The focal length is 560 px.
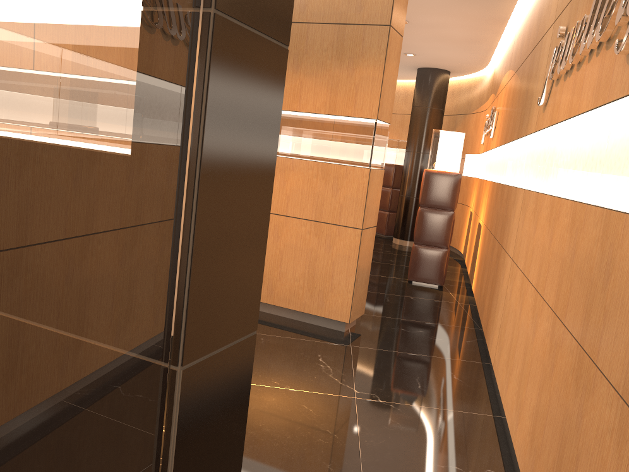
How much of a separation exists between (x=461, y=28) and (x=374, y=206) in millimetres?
3494

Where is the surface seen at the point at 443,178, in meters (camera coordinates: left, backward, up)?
(-1.63, -7.06, 0.73)

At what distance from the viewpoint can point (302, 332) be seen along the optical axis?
4.80m

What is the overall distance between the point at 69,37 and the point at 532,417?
258cm

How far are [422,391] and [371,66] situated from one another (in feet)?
8.46

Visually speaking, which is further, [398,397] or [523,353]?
[398,397]

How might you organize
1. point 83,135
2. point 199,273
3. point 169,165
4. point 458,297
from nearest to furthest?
1. point 83,135
2. point 169,165
3. point 199,273
4. point 458,297

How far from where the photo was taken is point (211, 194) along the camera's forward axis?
55.9 inches

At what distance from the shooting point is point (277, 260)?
16.7ft

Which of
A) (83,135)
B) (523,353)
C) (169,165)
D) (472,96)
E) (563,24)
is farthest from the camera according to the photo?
(472,96)

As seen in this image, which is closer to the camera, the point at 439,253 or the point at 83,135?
the point at 83,135

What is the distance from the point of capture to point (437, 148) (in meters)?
7.07

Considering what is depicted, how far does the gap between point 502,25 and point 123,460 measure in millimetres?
6834

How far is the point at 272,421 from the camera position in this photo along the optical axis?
3.16 meters

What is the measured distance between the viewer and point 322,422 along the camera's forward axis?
10.6 feet

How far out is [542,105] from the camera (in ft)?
12.0

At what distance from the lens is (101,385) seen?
1121 millimetres

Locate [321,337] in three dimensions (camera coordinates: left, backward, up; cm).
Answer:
(-6, -471, -85)

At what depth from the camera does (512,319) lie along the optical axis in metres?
3.65

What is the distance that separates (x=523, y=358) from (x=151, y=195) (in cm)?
254

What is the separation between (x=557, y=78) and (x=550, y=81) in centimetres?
13

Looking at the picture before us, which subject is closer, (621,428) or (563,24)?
(621,428)

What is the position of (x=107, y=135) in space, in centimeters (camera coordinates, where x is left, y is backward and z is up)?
(37, -101, 18)
